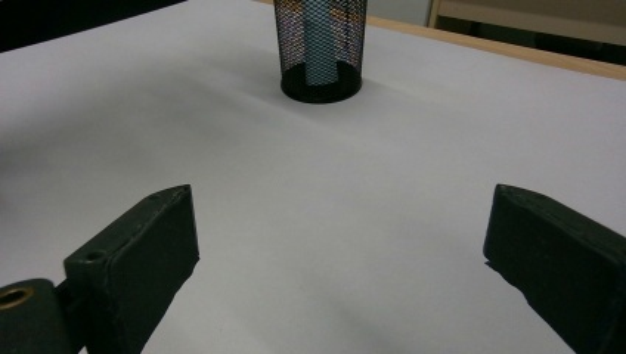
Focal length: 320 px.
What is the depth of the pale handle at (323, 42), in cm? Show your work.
True span ≈ 2.3 cm
Opposite edges: (306, 43), (334, 42)
Apparent span = √((334 - 306)² + (43 - 42)²) = 28 px
Distance = focal length · true span / apparent span = 320 · 2.3 / 28 = 26.3 cm
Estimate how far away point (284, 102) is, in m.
0.307
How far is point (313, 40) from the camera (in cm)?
26.4
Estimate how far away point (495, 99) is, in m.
0.295
